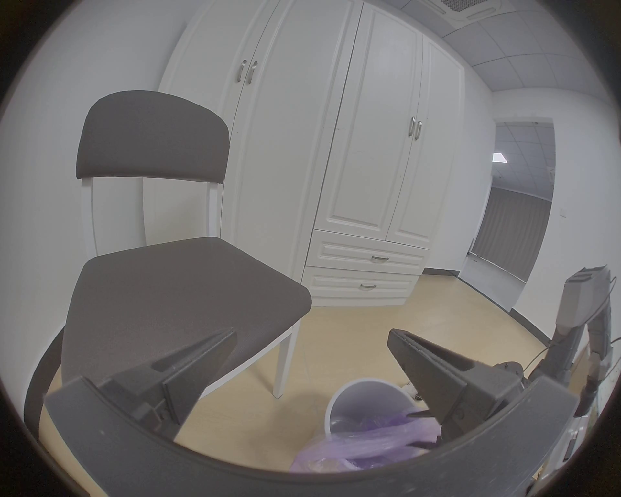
As for the point at (363, 288) and the point at (223, 198), the farther away is the point at (363, 288).
As for the point at (306, 156) and the point at (209, 321), the farther away is the point at (306, 156).
As for the point at (217, 123) and the point at (369, 306), the farther away is the point at (369, 306).
The distance between the lens and the point at (391, 157) is 67.9 cm.
